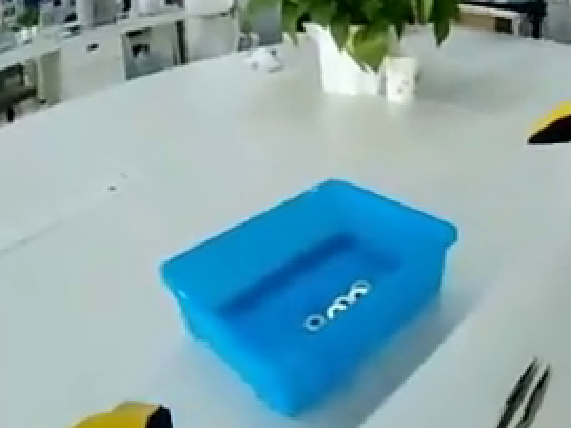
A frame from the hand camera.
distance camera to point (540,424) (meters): 0.198
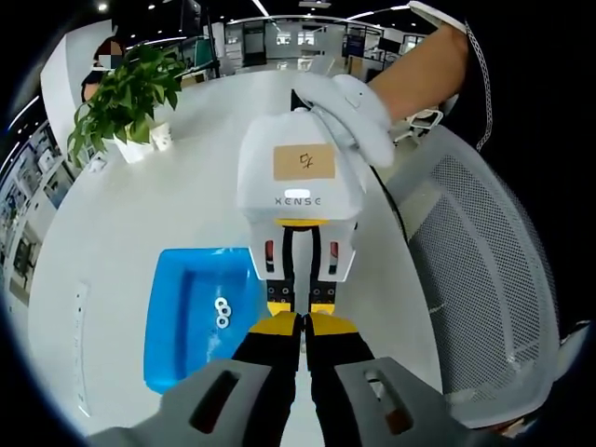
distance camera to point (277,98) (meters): 0.647
